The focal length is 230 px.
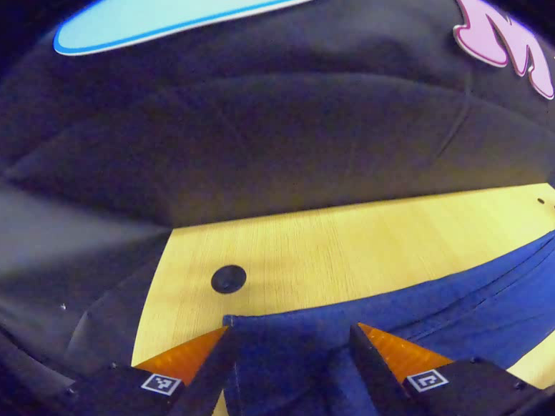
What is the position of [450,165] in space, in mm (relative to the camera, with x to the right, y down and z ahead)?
(260, -81, 270)

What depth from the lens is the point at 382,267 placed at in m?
0.26

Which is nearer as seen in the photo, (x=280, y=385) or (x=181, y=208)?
(x=280, y=385)

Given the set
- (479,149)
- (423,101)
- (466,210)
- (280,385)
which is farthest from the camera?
(466,210)

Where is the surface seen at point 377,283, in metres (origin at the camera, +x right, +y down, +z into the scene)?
(0.120, 0.102, 0.242)

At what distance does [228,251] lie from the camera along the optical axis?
319 millimetres

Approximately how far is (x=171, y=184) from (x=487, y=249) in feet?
1.58

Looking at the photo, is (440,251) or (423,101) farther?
(440,251)

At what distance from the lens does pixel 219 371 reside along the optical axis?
0.308ft

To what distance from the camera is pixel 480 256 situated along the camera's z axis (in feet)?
0.77

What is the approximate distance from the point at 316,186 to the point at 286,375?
0.26m

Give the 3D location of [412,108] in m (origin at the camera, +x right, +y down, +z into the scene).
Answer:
(0.147, -0.132, 0.201)

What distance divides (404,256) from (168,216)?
1.168 feet

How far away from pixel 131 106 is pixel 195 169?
11.9cm

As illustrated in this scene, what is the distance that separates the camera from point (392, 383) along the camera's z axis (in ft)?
0.19

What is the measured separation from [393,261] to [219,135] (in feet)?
0.89

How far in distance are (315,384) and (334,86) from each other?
32.6cm

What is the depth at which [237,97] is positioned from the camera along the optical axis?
0.19 meters

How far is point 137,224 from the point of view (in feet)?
1.10

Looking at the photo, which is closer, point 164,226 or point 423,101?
point 423,101

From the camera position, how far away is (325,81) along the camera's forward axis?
183 mm

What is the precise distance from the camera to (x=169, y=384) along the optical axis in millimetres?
58

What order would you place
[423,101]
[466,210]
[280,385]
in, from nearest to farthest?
[280,385] < [423,101] < [466,210]
